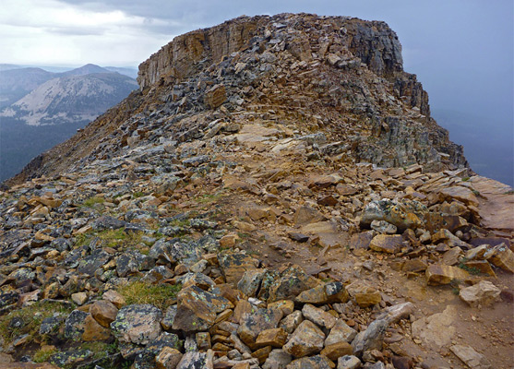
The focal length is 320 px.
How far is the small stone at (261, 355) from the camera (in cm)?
471.5
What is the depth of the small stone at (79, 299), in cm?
619.9
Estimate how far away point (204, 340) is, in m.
4.820
